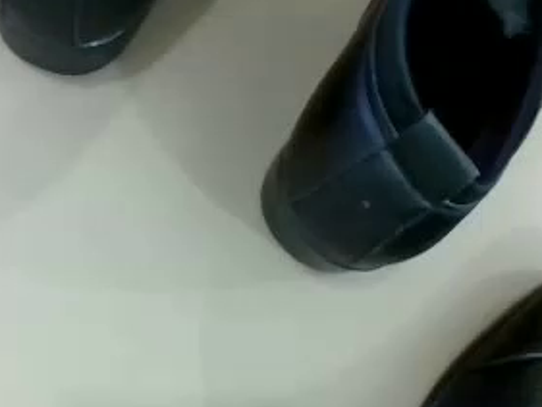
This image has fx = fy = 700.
Depth to the spot at [390, 315], please. Report lengths in cm.
about 29 cm

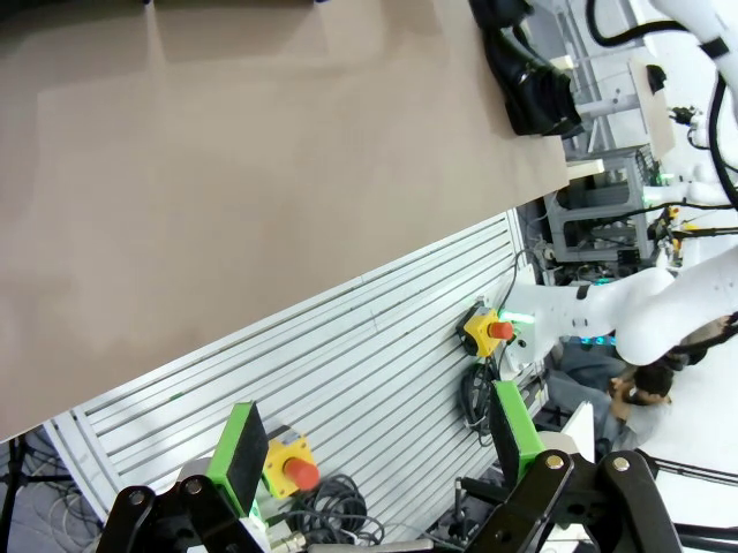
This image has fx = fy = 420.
Depth to the spot at [572, 296], please. Report lengths in cm.
about 83 cm

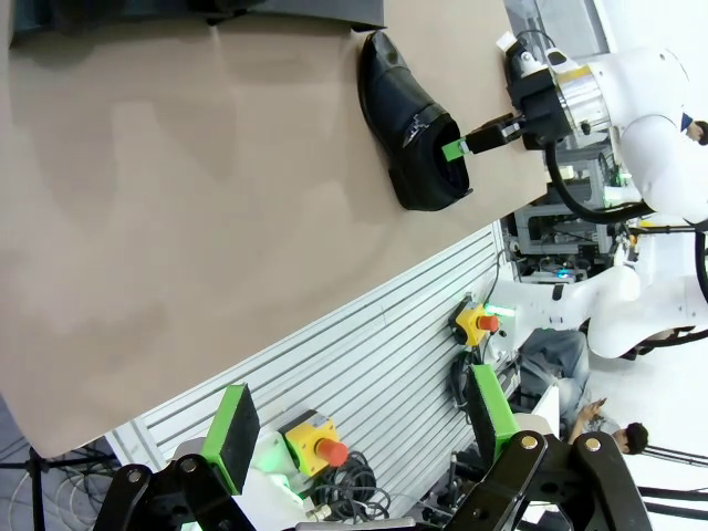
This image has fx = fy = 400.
Depth to the spot at [638, 116], please. Report lengths in cm.
about 37 cm

